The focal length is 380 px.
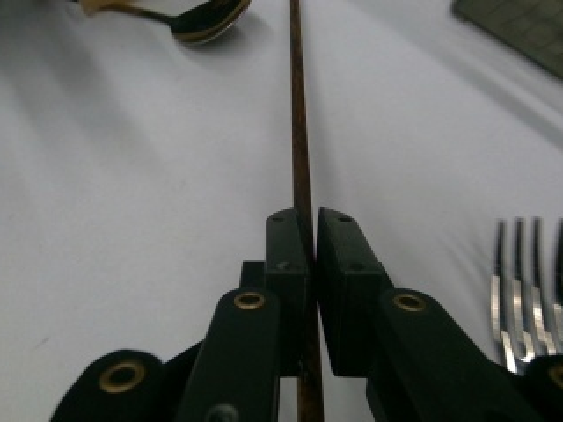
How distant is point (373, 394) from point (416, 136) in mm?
119

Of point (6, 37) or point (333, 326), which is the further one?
point (6, 37)

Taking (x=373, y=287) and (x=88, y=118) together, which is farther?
(x=88, y=118)

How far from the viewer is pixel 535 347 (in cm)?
11.9

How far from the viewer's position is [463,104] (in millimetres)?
168

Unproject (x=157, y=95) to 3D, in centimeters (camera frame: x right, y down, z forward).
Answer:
(-5.9, -5.5, 18.0)

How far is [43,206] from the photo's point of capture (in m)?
0.152

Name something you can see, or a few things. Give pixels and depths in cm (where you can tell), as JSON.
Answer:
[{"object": "chopstick", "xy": [298, 115]}, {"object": "fork", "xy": [521, 283], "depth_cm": 12.9}]

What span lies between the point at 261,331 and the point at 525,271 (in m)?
0.111

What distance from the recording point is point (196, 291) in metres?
0.133

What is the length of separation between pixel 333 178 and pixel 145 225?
7.6 cm

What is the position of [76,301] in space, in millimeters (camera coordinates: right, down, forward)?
(-72, 32, 132)

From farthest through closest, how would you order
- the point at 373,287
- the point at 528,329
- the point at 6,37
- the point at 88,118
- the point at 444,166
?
the point at 6,37 → the point at 88,118 → the point at 444,166 → the point at 528,329 → the point at 373,287

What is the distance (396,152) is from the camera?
6.20 inches

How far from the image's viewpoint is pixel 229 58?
0.189m

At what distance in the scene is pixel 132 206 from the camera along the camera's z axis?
150 mm

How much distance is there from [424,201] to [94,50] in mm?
181

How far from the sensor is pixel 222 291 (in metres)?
0.132
